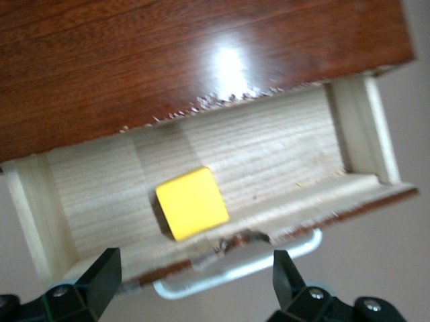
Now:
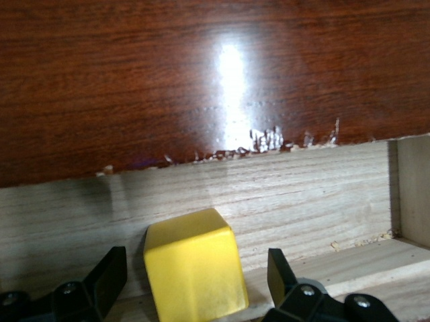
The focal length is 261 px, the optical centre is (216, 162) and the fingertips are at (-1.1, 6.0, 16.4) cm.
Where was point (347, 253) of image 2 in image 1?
[310, 188]
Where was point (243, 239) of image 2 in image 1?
[228, 186]
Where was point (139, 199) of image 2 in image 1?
[150, 166]
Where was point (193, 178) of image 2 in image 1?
[185, 147]
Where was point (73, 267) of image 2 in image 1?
[114, 217]
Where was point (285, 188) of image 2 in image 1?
[253, 146]
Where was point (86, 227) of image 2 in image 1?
[118, 189]
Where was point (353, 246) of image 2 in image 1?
[315, 184]
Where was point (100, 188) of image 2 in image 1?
[123, 162]
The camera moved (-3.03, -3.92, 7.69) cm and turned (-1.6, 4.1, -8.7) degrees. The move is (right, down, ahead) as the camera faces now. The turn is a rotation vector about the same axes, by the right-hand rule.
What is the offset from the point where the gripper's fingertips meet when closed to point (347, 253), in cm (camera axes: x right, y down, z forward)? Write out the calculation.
In image 1: (310, 188)
Lens distortion: small
Corrected for the turn = (310, 188) rotated by (1.6, -4.1, 8.7) degrees = (285, 192)
Disparity in x = 285 - 347 = -62 px
Pixels from centre = 285 - 216 = 69 px
Depth = (focal length * move right - pixels from centre * move ahead) / disparity = (261 * (-3.03) - 69 * 7.69) / (-62) = (-790.83 - 530.61) / (-62) = -1321.44 / (-62) = 21.3 cm
Right of the camera ≈ 10.8 cm
Down from the camera ≈ 7.6 cm
From the fingertips = (right, down, depth) - fingertips = (10.8, 7.6, 21.3) - (-1.1, 6.0, 16.4) = (11.9, 1.6, 4.9) cm
Between the fingers? no
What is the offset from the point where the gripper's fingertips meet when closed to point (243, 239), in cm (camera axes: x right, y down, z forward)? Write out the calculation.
In image 1: (228, 186)
Lens distortion: small
Corrected for the turn = (228, 186) rotated by (1.6, -4.1, 8.7) degrees = (206, 179)
Disparity in y = 179 - 239 = -60 px
Pixels from centre = 179 - 162 = 17 px
Depth = (focal length * move down - pixels from centre * move ahead) / disparity = (261 * (-3.92) - 17 * 7.69) / (-60) = (-1023.12 - 130.73) / (-60) = -1153.85 / (-60) = 19.2 cm
Right of the camera = (x - centre x) * depth / focal length = (243 - 216) * 19.2 / 261 = 2.0 cm
Down from the camera = (y - centre y) * depth / focal length = (239 - 162) * 19.2 / 261 = 5.7 cm
From the fingertips = (right, down, depth) - fingertips = (2.0, 5.7, 19.2) - (-1.1, 6.0, 16.4) = (3.1, -0.3, 2.8) cm
Between the fingers? no
